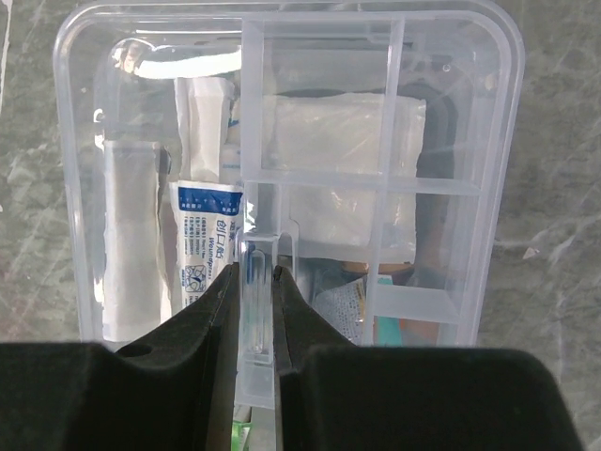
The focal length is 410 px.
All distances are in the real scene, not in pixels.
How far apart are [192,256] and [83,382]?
4.95 inches

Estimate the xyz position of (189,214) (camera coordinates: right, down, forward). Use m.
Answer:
(-0.042, -0.004, 0.151)

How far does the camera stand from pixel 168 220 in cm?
16.1

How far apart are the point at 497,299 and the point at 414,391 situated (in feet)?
0.919

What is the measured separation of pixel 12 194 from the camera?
0.309 meters

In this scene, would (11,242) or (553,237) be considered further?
(11,242)

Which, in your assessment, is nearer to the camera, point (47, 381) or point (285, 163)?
point (47, 381)

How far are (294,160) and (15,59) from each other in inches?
10.62

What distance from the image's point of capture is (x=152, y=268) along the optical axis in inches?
6.40

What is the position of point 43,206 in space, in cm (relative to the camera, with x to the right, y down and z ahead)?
(-20.4, -1.5, 30.8)

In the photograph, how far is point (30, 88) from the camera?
0.296 meters

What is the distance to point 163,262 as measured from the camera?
0.541ft

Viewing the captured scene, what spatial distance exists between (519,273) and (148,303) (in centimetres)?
23.6

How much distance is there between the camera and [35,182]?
306 millimetres

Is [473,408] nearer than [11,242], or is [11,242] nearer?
[473,408]

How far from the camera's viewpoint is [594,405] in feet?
0.932

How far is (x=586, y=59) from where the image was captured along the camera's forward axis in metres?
0.258

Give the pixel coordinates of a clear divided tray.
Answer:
(393, 183)
